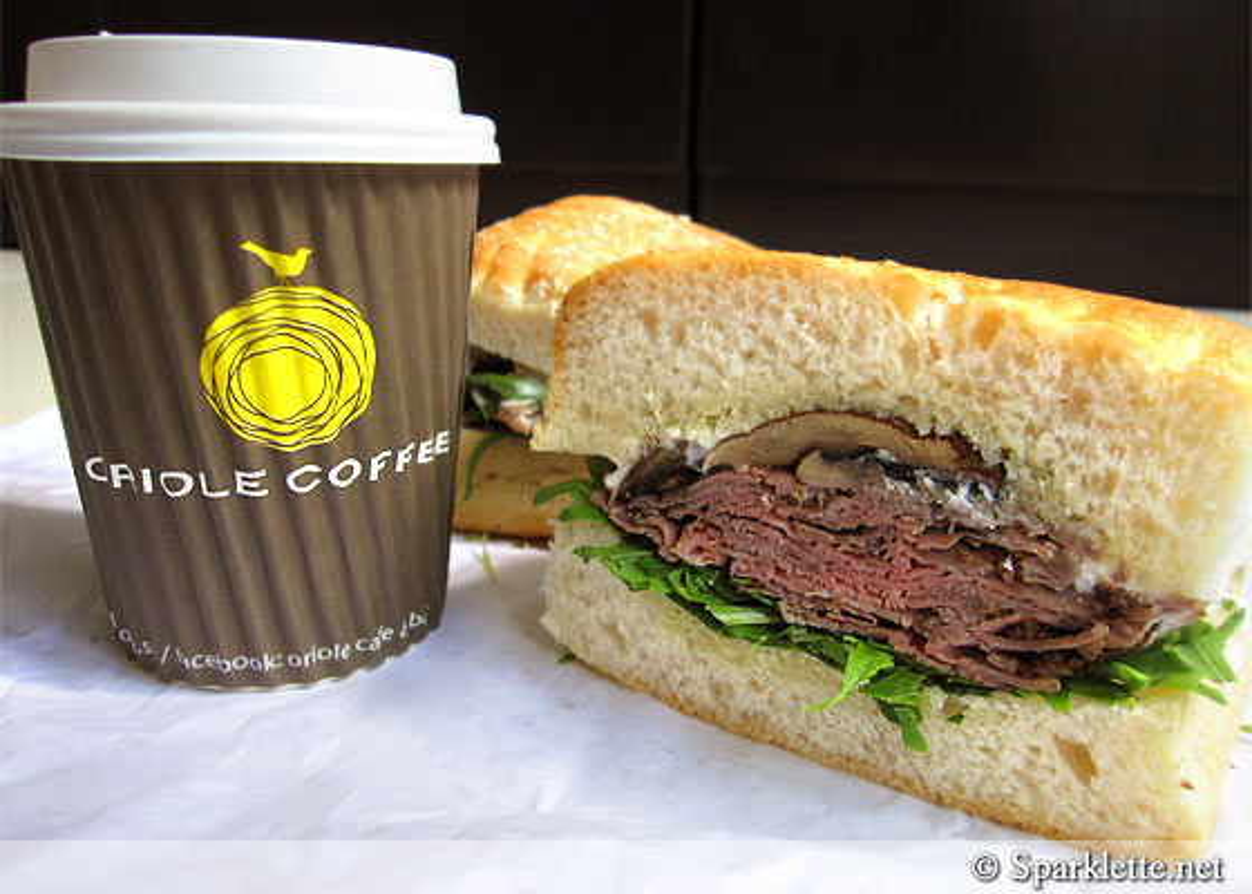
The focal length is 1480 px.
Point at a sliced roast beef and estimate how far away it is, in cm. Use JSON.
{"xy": [899, 562], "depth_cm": 23.6}
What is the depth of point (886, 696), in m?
0.233
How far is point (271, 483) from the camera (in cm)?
23.8
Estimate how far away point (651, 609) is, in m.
0.262
